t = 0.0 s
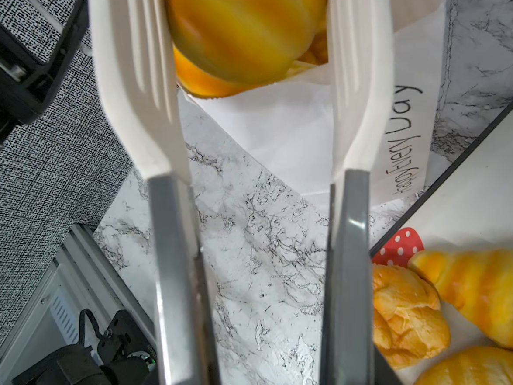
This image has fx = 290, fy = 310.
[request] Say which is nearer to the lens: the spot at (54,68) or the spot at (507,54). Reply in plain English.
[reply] It's the spot at (54,68).
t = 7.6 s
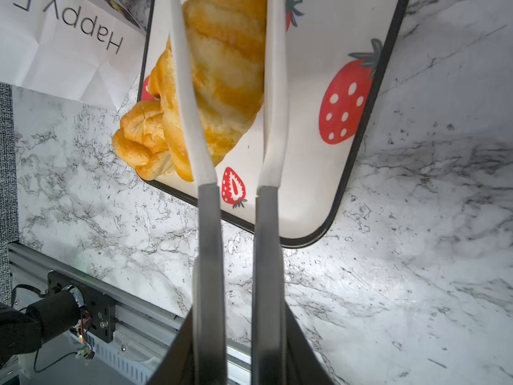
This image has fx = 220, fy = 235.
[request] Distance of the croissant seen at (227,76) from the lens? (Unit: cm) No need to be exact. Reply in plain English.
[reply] That's 10cm.
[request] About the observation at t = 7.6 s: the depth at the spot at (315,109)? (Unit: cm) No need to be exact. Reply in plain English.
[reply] I'd estimate 20cm.
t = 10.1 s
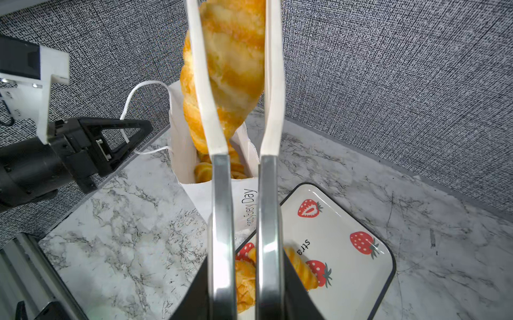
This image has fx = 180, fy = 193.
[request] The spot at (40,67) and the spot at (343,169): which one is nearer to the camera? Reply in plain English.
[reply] It looks like the spot at (40,67) is nearer.
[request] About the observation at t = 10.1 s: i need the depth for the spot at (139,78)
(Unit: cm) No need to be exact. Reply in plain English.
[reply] It's 57cm away.
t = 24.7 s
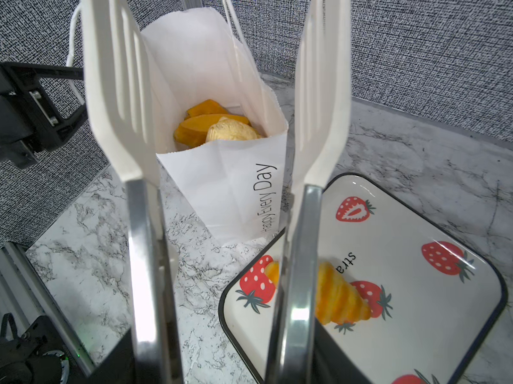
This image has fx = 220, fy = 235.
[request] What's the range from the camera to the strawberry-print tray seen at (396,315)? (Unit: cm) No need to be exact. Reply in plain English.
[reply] Around 35cm.
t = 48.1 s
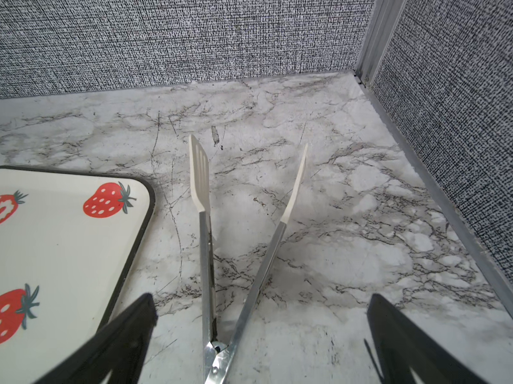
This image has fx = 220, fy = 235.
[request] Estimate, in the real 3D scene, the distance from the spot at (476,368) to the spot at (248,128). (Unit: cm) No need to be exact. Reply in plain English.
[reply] approx 37cm
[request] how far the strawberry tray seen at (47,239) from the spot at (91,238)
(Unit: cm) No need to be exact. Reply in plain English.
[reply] It comes to 5cm.
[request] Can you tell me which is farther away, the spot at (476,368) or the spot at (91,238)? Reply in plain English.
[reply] It's the spot at (91,238).
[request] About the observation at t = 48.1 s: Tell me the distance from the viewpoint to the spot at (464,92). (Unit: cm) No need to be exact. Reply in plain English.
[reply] I'd estimate 30cm.
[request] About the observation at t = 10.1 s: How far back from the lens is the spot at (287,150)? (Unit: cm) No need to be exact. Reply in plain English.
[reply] Close to 60cm.
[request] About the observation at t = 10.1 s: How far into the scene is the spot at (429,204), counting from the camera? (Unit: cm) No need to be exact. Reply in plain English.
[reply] It's about 48cm away.
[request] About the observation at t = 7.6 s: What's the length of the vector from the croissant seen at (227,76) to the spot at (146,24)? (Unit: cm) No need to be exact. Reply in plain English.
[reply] I get 28cm.
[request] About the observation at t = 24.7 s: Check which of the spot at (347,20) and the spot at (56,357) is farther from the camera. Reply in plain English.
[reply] The spot at (56,357) is further away.
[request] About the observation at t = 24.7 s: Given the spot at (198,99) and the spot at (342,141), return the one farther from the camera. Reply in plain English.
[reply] The spot at (198,99) is deeper.
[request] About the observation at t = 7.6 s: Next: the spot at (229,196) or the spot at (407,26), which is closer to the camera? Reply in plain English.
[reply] The spot at (407,26), by the look of it.
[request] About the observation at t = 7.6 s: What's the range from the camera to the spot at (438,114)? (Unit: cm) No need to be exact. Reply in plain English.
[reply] I'd estimate 17cm.
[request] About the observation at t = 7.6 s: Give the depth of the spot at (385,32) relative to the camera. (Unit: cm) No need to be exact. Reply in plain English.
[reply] 17cm from the camera.
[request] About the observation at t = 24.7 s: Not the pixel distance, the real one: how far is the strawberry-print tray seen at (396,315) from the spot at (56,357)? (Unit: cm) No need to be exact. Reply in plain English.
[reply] Roughly 54cm in a straight line.
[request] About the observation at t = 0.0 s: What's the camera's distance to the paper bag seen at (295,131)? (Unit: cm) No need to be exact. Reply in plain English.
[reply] Depth: 16cm.
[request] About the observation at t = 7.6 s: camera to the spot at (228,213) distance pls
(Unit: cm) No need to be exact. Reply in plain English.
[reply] Around 24cm.
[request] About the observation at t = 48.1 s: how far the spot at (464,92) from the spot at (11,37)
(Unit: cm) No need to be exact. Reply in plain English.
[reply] Roughly 75cm in a straight line.
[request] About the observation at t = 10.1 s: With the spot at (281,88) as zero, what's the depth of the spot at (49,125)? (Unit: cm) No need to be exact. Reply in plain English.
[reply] 12cm behind.
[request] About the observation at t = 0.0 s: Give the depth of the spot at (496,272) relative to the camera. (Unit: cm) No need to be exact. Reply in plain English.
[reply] Estimated at 24cm.
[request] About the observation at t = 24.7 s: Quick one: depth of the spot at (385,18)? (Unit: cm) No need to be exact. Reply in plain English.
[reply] Its depth is about 44cm.
